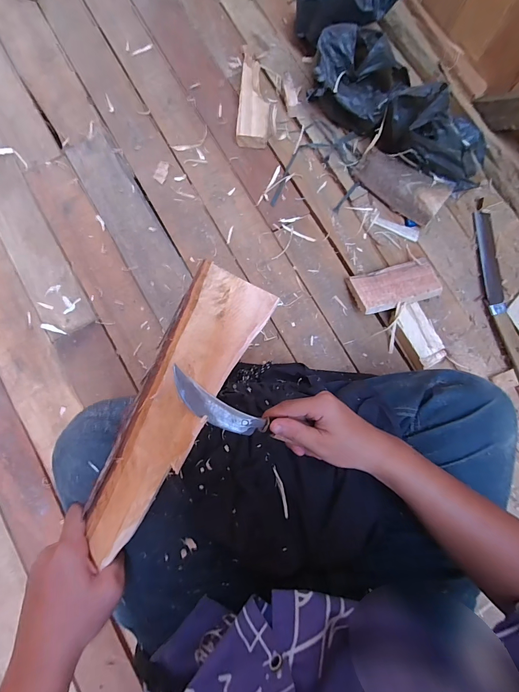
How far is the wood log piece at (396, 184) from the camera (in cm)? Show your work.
Edge pixels: (359, 163), (440, 209)
Physical size: about 17.9 cm
Apparent size = sqrt((440 - 359)^2 + (209 - 163)^2) = 93 px
Focal length: about 320 px
Distance from the camera = focal length * physical size / apparent size = 320 * 17.9 / 93 = 61.6 cm
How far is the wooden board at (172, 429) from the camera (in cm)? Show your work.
Edge pixels: (243, 279), (93, 561)
Physical size: about 31.3 cm
Apparent size = sqrt((243 - 93)^2 + (561 - 279)^2) = 319 px
Distance from the camera = focal length * physical size / apparent size = 320 * 31.3 / 319 = 31.4 cm
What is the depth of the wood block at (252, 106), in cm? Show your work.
Edge pixels: (251, 55), (242, 147)
Physical size: about 18.4 cm
Apparent size = sqrt((251 - 242)^2 + (147 - 55)^2) = 92 px
Distance from the camera = focal length * physical size / apparent size = 320 * 18.4 / 92 = 64.0 cm
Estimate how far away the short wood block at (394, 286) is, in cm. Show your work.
Edge pixels: (353, 298), (437, 275)
Physical size: about 15.6 cm
Apparent size = sqrt((437 - 353)^2 + (298 - 275)^2) = 87 px
Distance from the camera = focal length * physical size / apparent size = 320 * 15.6 / 87 = 57.4 cm
